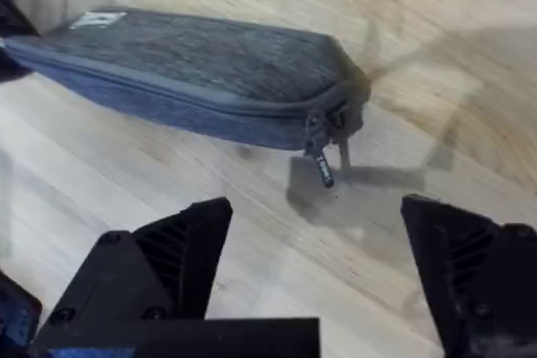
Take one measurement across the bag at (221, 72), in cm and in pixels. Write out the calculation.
Actual size ~ 21.0 cm
Endpoints: (77, 20), (360, 123)
Size in pixels = sqrt((360 - 77)**2 + (123 - 20)**2) = 301 px
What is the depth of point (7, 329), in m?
0.447
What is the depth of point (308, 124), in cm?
21.2
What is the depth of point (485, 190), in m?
0.257
